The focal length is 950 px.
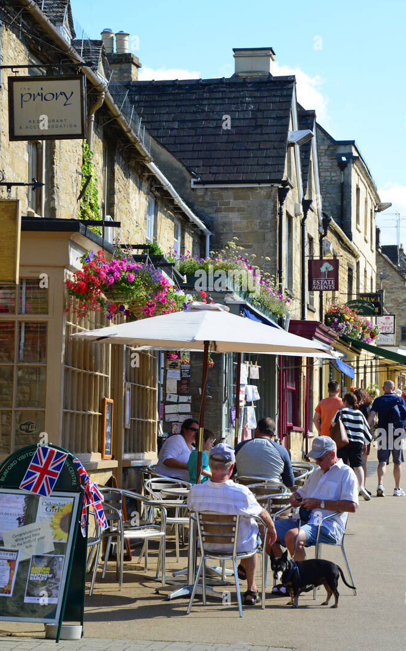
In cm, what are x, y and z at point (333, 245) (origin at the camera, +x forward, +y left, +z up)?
(2809, -387, 238)

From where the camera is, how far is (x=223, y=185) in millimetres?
20168

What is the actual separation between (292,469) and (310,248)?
1427cm

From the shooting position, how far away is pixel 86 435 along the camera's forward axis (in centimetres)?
1000

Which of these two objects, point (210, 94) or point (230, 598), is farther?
point (210, 94)

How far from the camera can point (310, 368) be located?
24443 mm

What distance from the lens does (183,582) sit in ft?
27.6

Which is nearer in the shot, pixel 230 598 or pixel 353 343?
pixel 230 598

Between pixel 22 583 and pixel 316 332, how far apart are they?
1623 centimetres

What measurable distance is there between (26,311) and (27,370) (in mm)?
561

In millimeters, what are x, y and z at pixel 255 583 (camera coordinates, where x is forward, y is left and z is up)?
(8373, -459, -2268)

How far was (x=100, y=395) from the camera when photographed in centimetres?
1057

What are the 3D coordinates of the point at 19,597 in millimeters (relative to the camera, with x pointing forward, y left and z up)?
(6285, 1201, -1783)

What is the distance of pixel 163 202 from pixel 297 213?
5614 millimetres

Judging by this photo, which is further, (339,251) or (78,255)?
(339,251)

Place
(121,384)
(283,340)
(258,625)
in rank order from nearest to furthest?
(258,625) → (283,340) → (121,384)

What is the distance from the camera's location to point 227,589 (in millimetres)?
8380

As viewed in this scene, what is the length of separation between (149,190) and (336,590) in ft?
33.3

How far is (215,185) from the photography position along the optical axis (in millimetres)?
20204

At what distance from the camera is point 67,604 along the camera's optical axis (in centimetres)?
636

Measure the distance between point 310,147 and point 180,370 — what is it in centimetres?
1096

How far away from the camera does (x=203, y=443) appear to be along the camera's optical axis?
35.1ft

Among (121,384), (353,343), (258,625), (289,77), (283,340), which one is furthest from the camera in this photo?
(353,343)
